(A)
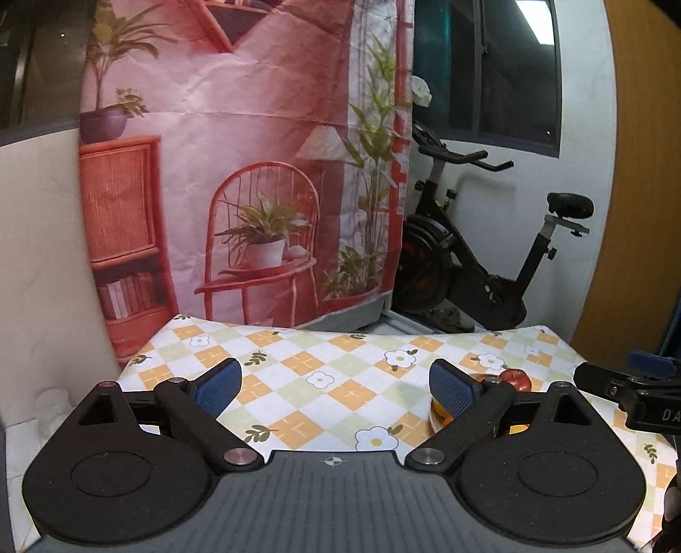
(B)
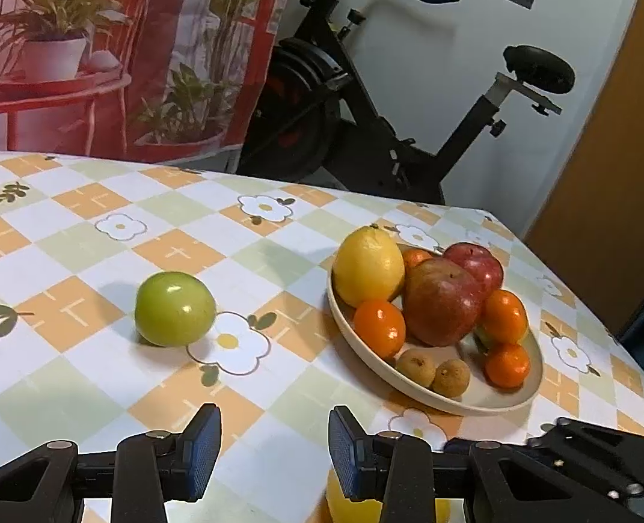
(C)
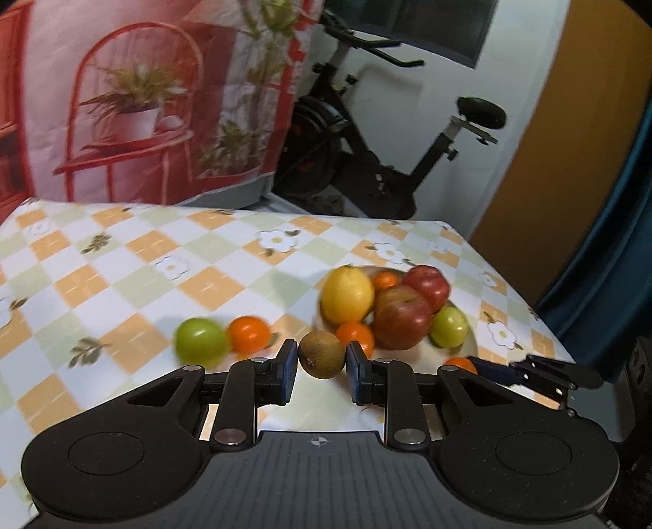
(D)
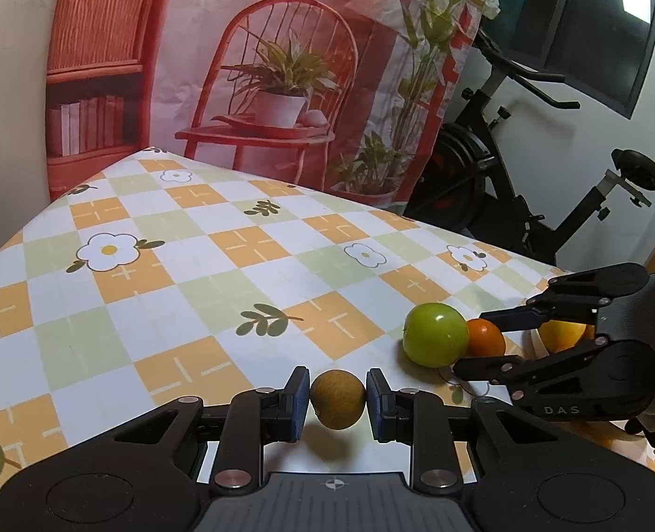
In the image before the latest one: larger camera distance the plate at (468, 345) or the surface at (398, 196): surface at (398, 196)
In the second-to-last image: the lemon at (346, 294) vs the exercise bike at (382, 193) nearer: lemon
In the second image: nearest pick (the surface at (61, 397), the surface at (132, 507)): surface at (132, 507)
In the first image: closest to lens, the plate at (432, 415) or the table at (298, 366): plate
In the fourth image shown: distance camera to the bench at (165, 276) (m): 0.239
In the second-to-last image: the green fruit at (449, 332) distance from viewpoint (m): 0.314
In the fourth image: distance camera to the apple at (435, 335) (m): 0.213
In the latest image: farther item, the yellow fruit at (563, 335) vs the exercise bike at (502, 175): exercise bike
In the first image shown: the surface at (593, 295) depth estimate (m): 0.720
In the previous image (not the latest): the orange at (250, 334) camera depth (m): 0.254
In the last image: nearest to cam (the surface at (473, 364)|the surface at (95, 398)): surface at (95, 398)
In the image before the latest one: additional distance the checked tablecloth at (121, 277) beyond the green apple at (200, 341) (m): 0.067
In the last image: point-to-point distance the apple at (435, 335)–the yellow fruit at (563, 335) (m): 0.146
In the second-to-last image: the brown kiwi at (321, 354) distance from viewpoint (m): 0.146
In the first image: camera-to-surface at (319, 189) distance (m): 1.039
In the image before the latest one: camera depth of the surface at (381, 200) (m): 1.283
